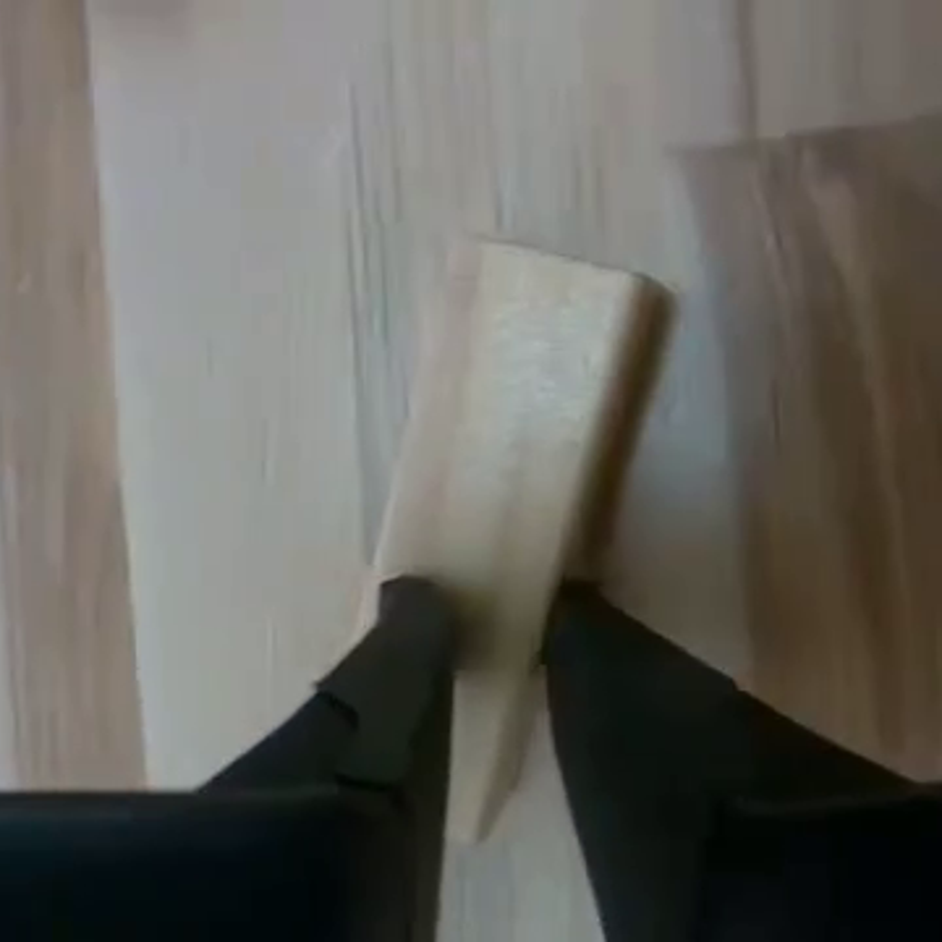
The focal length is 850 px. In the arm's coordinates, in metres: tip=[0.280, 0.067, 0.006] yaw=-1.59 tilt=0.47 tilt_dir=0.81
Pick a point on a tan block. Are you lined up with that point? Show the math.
Tan block: pixel (516, 498)
Where the gripper would land: (494, 627)
Offset right in the image ~ 0.006 m
Offset up in the image ~ 0.017 m
Image right, in the arm's axes = (cos(yaw), sin(yaw)) = (cos(-1.59), sin(-1.59)) = (-0.019, -1.000)
Image up, in the arm's axes = (-sin(yaw), cos(yaw)) = (1.000, -0.019)
Move = offset right * image right + offset up * image up = 0.006 * (-0.019, -1.000) + 0.017 * (1.000, -0.019) = (0.017, -0.006) m
Goal = tip + move = (0.280, 0.067) + (0.017, -0.006) = (0.297, 0.061) m
Length of the move = sqrt(0.017**2 + (-0.006)**2) = 0.018 m
Lined up (within 0.02 m)? 0.018 < 0.02, so yes
